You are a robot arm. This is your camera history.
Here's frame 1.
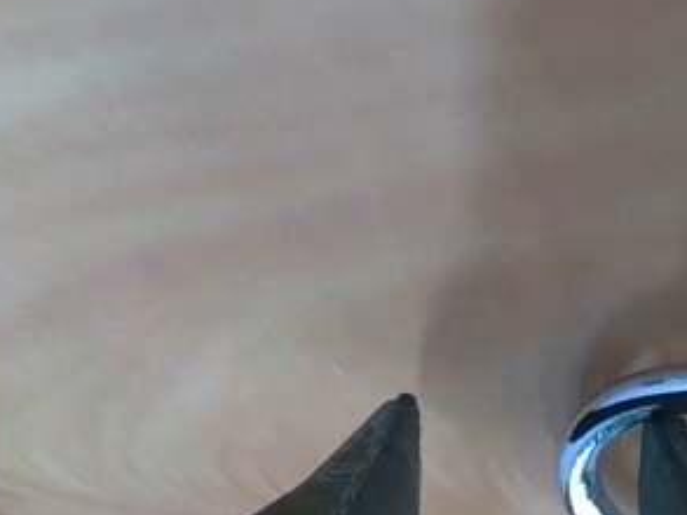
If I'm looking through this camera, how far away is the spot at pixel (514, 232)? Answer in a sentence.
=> The spot at pixel (514, 232) appears at a camera distance of 13.4 cm.
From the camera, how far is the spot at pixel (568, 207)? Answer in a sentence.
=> Relative to the camera, the spot at pixel (568, 207) sits at a depth of 12.8 cm.
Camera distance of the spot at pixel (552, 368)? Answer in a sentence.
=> Along the camera's viewing axis, the spot at pixel (552, 368) is 14.5 cm out.
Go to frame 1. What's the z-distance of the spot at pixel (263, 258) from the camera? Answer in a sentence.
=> From the lens, the spot at pixel (263, 258) is about 15.4 cm away.
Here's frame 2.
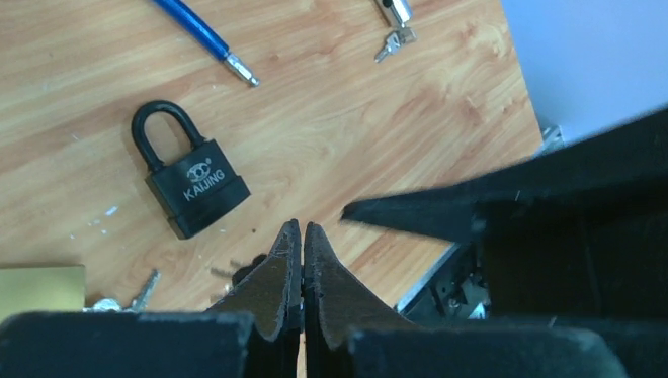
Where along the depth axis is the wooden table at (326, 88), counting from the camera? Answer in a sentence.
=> The wooden table at (326, 88) lies at roughly 39.2 cm from the camera.
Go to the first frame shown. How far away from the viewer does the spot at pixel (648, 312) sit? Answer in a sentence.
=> The range from the camera to the spot at pixel (648, 312) is 13.2 cm.
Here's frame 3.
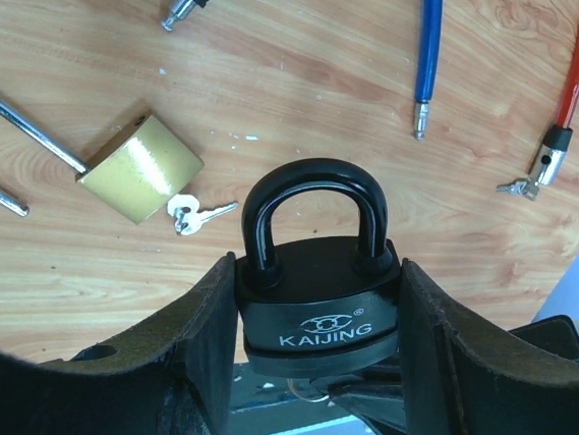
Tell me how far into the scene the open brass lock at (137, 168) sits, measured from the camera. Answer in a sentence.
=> The estimated depth of the open brass lock at (137, 168) from the camera is 25.6 cm.
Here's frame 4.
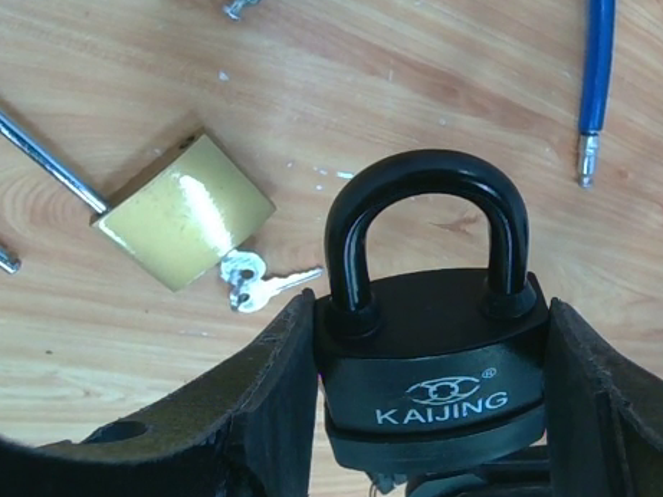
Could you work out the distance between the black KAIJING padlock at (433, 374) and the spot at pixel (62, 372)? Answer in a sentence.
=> The distance from the black KAIJING padlock at (433, 374) to the spot at pixel (62, 372) is 21.8 cm.
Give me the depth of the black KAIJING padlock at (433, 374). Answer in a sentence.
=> Measured from the camera, the black KAIJING padlock at (433, 374) is 12.6 cm away.
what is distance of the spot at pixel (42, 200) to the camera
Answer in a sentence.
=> The spot at pixel (42, 200) sits 25.9 cm from the camera.
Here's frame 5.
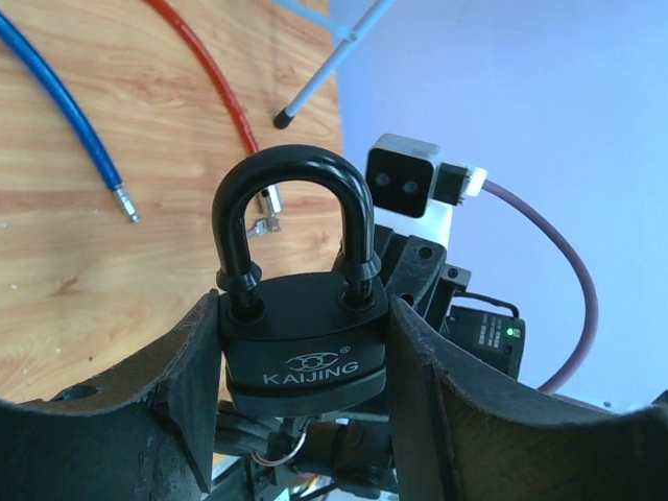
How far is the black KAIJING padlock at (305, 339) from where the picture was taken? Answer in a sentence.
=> The distance between the lens and the black KAIJING padlock at (305, 339) is 12.4 cm.
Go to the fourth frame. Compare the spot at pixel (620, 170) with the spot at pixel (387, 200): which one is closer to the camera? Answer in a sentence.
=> Of the spot at pixel (620, 170) and the spot at pixel (387, 200), the shallower in depth is the spot at pixel (387, 200).
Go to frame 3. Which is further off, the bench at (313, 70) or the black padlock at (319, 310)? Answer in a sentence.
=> Seen from the camera, of the bench at (313, 70) and the black padlock at (319, 310) the further one is the bench.
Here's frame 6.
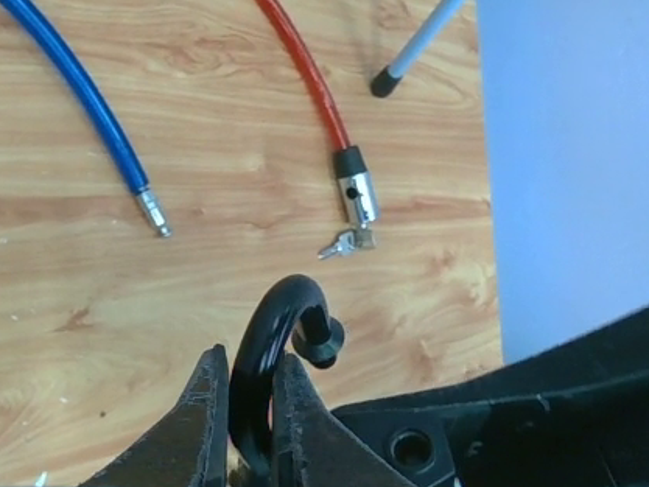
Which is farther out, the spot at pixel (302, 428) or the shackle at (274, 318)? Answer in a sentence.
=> Between the spot at pixel (302, 428) and the shackle at (274, 318), the one lying at greater depth is the shackle at (274, 318).
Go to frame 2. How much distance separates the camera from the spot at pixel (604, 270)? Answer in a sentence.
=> The spot at pixel (604, 270) appears at a camera distance of 16.1 cm.
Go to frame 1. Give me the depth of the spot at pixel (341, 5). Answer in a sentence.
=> The estimated depth of the spot at pixel (341, 5) from the camera is 12.5 cm.
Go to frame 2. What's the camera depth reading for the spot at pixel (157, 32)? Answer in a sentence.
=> From the lens, the spot at pixel (157, 32) is about 29.2 cm away.
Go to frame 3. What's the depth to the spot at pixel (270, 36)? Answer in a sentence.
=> Relative to the camera, the spot at pixel (270, 36) sits at a depth of 26.5 cm.
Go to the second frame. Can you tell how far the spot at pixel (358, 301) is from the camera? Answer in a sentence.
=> The spot at pixel (358, 301) sits 8.4 cm from the camera.
